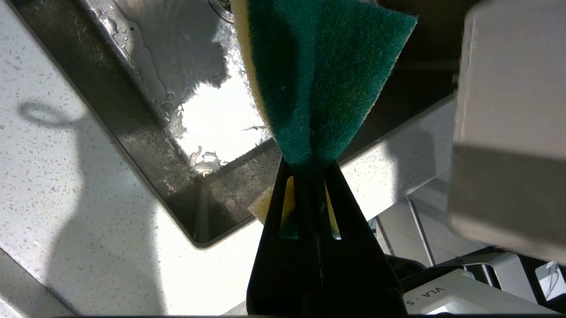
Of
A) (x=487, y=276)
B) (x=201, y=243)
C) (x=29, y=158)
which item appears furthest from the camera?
(x=487, y=276)

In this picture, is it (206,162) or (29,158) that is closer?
(29,158)

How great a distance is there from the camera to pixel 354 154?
15.28 inches

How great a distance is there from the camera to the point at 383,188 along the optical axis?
41.3 cm

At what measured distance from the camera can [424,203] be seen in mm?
898

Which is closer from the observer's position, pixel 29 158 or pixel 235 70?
pixel 29 158

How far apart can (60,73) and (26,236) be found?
0.176m

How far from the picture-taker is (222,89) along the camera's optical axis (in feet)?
1.757

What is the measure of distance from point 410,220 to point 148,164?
0.952 metres

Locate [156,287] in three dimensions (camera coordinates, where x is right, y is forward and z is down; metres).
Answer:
(-0.158, 0.360, 0.156)

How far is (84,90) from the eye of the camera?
306mm

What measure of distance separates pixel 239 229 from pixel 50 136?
0.228 meters

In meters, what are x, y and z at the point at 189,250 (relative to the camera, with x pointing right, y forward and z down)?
(-0.116, 0.359, 0.108)

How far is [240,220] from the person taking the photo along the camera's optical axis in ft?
1.288

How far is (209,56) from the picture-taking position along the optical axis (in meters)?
0.518

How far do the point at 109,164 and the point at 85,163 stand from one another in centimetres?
2.3

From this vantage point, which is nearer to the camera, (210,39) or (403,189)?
(403,189)

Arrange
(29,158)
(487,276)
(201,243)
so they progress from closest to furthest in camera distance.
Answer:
(29,158) < (201,243) < (487,276)

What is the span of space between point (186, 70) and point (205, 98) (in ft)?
0.189

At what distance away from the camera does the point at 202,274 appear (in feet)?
1.221

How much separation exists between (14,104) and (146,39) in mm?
261

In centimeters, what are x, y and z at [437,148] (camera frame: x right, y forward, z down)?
(23.0, 42.2, -2.2)

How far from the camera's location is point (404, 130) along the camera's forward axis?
40.0cm
